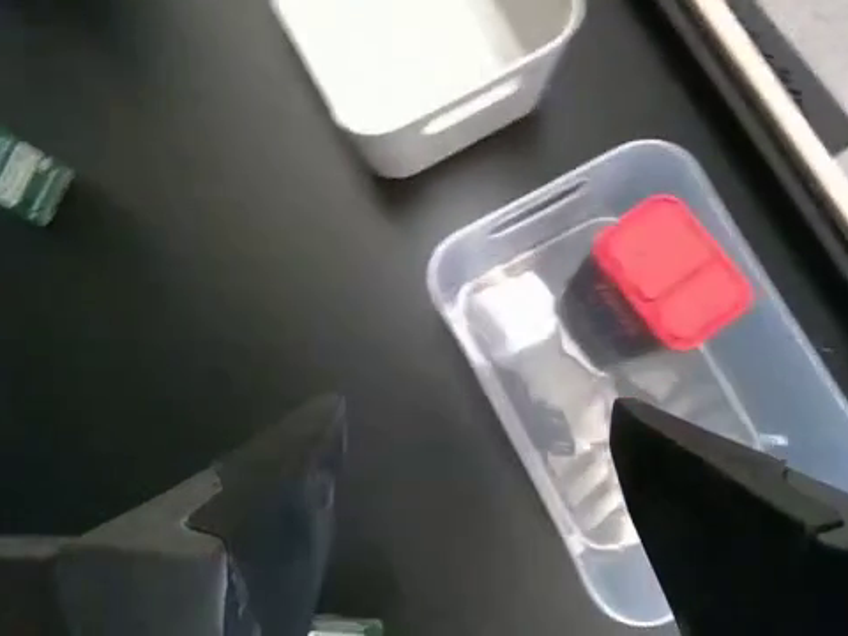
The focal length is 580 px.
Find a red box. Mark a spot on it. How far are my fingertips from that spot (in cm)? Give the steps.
Where the fingertips would meet: pixel (486, 421), depth ≈ 10.9 cm
Red box: pixel (677, 276), depth ≈ 25.7 cm
Forward = object depth - fingertip depth = 25.7 - 10.9 = 14.8 cm
Right of the fingertips ≈ 10.0 cm
Down from the fingertips ≈ -4.0 cm
Total distance = √(forward² + right² + down²) = √(14.8² + 10.0² + (-4.0)²) = 18.3 cm
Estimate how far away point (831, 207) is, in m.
0.326
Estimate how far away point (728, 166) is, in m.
0.353
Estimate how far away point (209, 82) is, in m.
0.386
